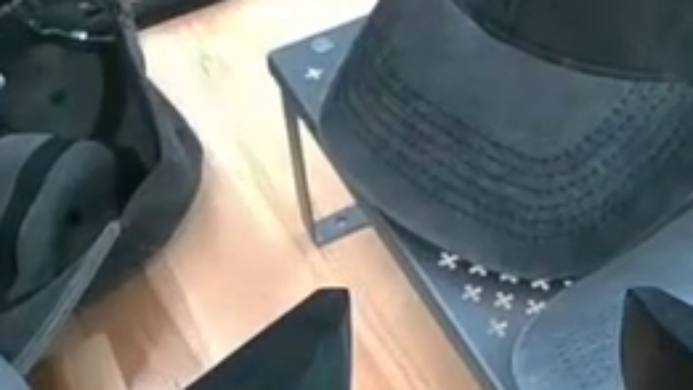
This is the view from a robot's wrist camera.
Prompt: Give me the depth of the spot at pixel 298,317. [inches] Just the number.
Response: 4

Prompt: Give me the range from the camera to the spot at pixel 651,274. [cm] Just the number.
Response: 25

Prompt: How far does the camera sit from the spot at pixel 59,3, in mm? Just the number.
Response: 528

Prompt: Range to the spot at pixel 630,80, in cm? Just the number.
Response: 31

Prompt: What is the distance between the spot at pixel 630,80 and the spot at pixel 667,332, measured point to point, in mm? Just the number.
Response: 244

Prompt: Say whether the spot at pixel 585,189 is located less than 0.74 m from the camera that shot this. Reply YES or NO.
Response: YES.

